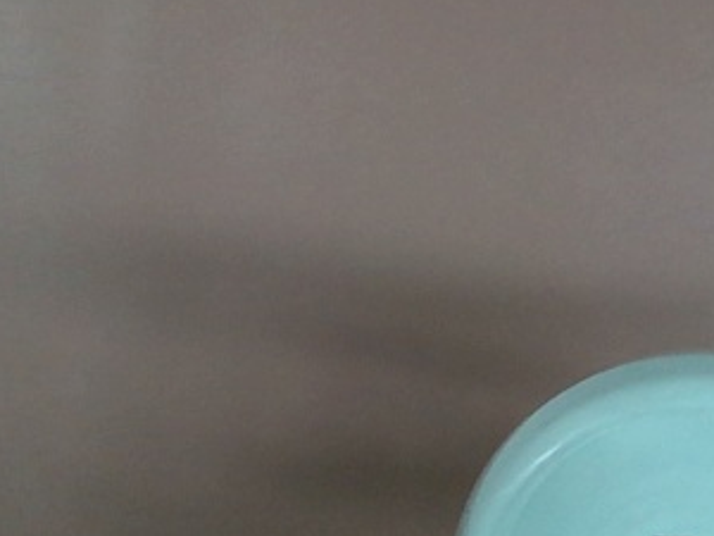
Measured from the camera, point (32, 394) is 403 millimeters away.
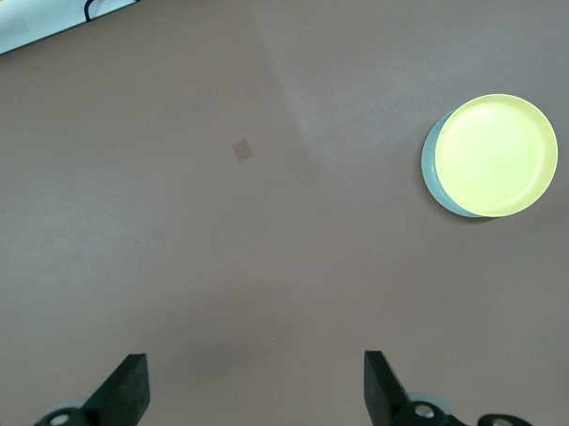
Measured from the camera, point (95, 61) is 595 millimeters away.
